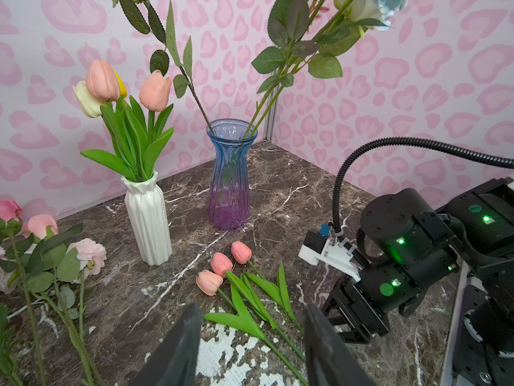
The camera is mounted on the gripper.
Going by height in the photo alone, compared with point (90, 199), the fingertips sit lower.
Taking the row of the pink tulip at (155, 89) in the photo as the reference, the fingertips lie below it.
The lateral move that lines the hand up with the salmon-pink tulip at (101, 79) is 180 mm to the left.
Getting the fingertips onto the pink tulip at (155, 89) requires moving 116 mm to the left, 70 mm up and 225 mm forward.
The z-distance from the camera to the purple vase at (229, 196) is 474 mm.
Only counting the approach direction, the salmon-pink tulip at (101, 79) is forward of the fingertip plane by 228 mm.
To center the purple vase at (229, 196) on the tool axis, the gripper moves 48 mm to the left and 138 mm down.
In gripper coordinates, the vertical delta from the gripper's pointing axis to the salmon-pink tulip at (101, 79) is 80 mm up.
